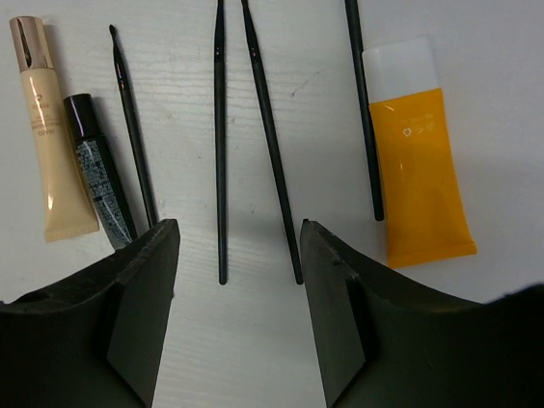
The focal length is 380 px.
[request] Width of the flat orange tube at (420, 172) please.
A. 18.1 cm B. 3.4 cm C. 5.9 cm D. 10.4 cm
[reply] B. 3.4 cm
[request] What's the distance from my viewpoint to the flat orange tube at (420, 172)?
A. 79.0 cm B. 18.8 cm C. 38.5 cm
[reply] B. 18.8 cm
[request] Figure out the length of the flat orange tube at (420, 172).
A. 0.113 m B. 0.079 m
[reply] A. 0.113 m
